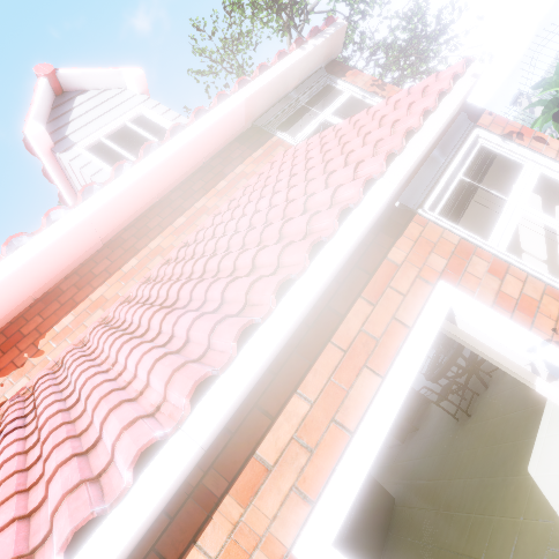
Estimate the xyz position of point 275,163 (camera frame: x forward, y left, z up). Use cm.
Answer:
(537, 6, 174)

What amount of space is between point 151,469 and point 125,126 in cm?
630

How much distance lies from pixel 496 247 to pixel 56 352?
14.6 feet

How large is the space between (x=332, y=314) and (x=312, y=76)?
6.26 meters

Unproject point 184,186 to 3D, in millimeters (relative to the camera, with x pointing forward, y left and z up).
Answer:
(5473, 1445, 1425)

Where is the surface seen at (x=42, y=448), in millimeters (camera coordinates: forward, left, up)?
(2378, 1485, -1045)

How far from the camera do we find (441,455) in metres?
7.12

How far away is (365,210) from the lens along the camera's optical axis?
241 cm

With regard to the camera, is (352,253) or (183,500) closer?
(183,500)

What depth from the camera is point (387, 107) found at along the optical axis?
3694mm

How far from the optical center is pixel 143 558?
1730 mm

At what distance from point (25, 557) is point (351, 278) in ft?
6.93

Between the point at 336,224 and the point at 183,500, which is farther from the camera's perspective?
the point at 336,224

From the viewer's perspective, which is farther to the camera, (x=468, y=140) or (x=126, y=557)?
(x=468, y=140)

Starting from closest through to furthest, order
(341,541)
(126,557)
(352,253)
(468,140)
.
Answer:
(126,557), (352,253), (468,140), (341,541)

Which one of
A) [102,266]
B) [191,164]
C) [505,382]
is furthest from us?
[505,382]

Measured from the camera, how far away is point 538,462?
4505 mm

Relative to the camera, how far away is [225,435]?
199 cm

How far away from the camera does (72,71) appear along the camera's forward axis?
6057mm

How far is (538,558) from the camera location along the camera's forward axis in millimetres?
3747

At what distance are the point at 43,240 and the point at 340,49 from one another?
266 inches

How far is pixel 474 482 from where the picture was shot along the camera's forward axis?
557cm

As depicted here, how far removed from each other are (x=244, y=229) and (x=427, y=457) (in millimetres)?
6564
